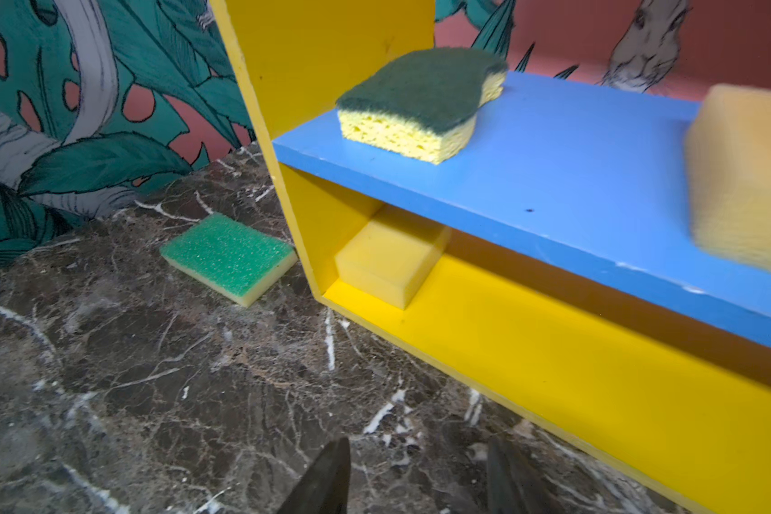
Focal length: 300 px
<question>If the camera had to face the yellow sponge @ <768, 142> squarely, which way would it rotate, left or right?</question>
<answer>Right</answer>
<question>If a robot cleared objects in order of distance from the camera, farthest first, would the green sponge @ <224, 254> be cleared before the yellow sponge @ <768, 142>?</question>
<answer>Yes</answer>
<question>Suppose a toy car drives from the green sponge @ <224, 254> straight to the photo's left side. Does it have to cross the middle of the photo?</question>
<answer>No</answer>
<question>In a horizontally flipped copy of this photo, is the green sponge @ <224, 254> to the right or left of the wavy sponge @ <408, 112>?</question>
<answer>Right</answer>
<question>Suppose both were swapped for identical balls at the same spots. Which ball would appear tinier, the green sponge @ <224, 254> or the yellow sponge @ <768, 142>?</question>
<answer>The green sponge</answer>
<question>If a hook dragged the yellow sponge @ <768, 142> horizontally until it lined up with the picture's centre, would it move left or right?</question>
<answer>Left</answer>
